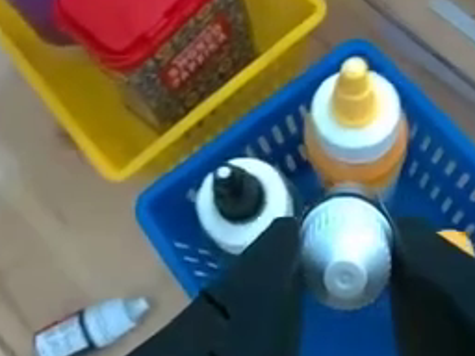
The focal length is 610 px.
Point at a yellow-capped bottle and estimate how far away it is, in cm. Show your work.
Location: (359, 130)
Opposite edges: (310, 116), (407, 135)
Size in pixels = sqrt((407 - 310)^2 + (135 - 116)^2) = 99 px
Actual size: about 3.2 cm
Distance from the camera = focal length * actual size / size in pixels = 610 * 3.2 / 99 = 19.7 cm
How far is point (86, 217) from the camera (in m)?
0.284
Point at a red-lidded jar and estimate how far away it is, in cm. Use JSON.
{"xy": [151, 4], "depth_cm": 22.2}
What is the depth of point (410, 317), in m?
0.087
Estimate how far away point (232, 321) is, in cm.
6.8
